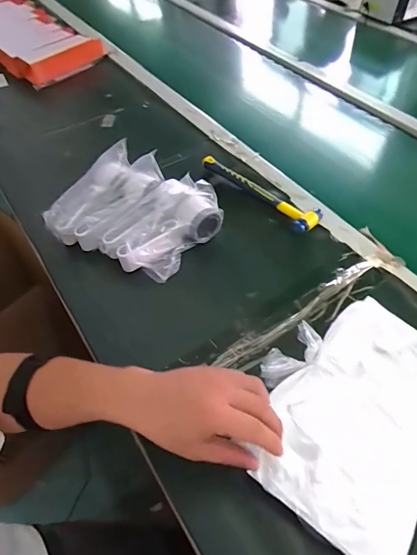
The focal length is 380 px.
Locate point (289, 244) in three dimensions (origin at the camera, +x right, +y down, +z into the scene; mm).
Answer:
(131, -53, 623)

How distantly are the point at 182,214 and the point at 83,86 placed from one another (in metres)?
0.61

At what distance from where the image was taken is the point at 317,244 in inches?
24.04

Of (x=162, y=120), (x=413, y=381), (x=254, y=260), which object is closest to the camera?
(x=413, y=381)

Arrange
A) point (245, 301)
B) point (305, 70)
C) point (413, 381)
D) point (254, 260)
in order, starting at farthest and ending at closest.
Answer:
point (305, 70) → point (254, 260) → point (245, 301) → point (413, 381)

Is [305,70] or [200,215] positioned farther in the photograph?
[305,70]

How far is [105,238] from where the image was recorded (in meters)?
0.57

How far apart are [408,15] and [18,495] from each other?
171.5cm

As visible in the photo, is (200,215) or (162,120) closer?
(200,215)

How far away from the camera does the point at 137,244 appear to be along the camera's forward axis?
0.56m

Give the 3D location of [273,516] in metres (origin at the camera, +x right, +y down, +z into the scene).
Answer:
(0.066, 0.241, 0.388)

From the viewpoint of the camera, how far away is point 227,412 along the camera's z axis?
1.048 feet

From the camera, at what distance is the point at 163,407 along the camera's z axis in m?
0.34

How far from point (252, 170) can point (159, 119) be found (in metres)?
0.29

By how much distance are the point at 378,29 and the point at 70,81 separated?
861 millimetres

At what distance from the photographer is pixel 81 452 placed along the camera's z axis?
110.4 cm

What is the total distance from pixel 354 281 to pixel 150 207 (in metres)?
0.32

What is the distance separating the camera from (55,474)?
42.34 inches

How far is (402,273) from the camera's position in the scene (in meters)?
0.56

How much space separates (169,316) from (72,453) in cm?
78.9

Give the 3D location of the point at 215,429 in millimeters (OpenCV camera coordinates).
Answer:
(6, 127, 320)

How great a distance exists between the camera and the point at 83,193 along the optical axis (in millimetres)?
623

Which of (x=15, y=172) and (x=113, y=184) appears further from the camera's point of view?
(x=15, y=172)
